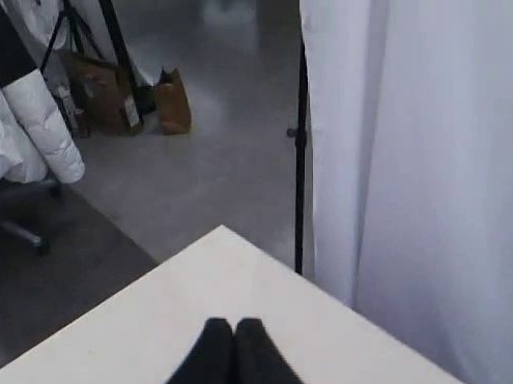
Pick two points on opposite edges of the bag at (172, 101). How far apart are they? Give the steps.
Real span ≈ 15.4 cm
Endpoints: (157, 105), (187, 98)
Apparent span = √((187 − 157)² + (105 − 98)²) = 31 px
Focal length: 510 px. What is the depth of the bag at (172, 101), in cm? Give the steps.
Distance = focal length × real span ÷ apparent span = 510 × 15.4 ÷ 31 = 253.4 cm
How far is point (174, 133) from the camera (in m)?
2.600
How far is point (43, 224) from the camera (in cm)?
219.2
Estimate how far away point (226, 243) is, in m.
0.886
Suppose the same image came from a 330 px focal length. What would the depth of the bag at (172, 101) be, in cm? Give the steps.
Distance = focal length × real span ÷ apparent span = 330 × 15.4 ÷ 31 = 163.9 cm
